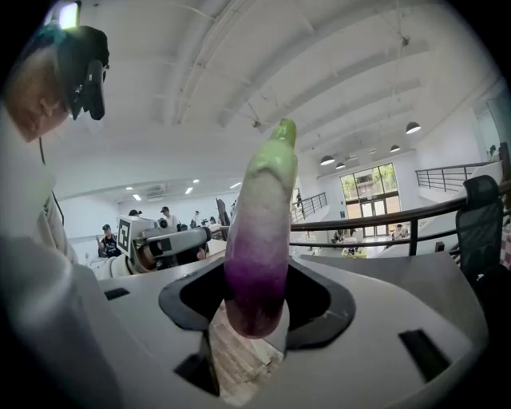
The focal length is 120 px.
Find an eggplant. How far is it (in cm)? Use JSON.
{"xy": [256, 262], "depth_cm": 6.4}
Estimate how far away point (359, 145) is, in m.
4.345
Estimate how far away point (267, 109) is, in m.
2.616
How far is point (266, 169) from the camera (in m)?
0.068
